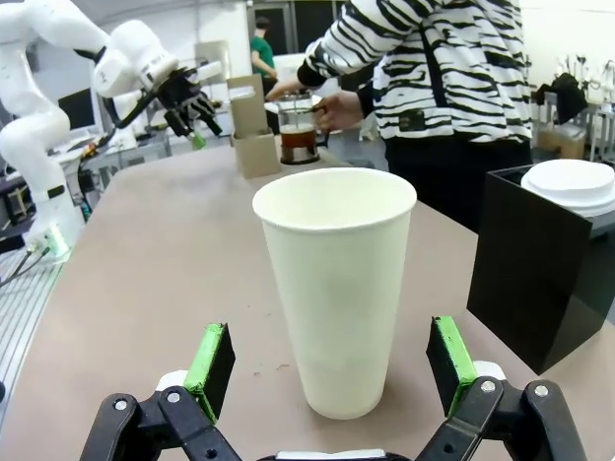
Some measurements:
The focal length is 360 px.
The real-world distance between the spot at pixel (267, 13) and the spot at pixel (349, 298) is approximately 277.9 inches.
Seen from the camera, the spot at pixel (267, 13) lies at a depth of 230.9 inches.
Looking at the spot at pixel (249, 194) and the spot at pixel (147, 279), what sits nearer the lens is the spot at pixel (147, 279).
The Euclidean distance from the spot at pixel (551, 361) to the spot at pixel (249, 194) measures 22.6 inches.
